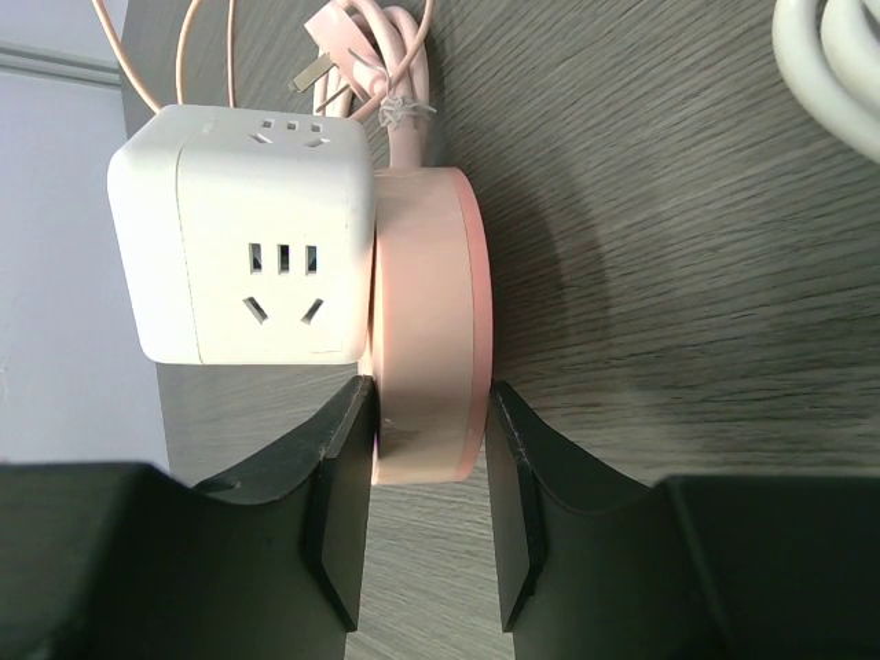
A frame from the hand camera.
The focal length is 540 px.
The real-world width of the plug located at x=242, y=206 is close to 0.055 m.
